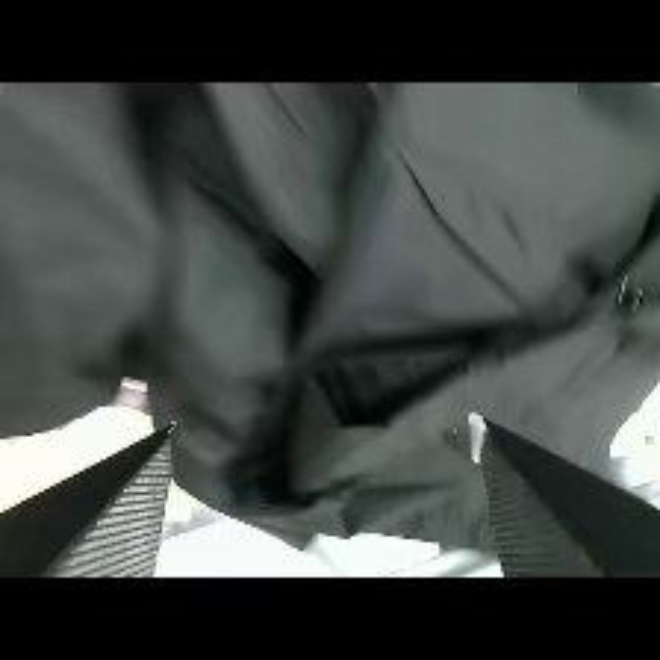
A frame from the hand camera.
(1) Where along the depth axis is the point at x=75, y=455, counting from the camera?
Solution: 323 mm or so.
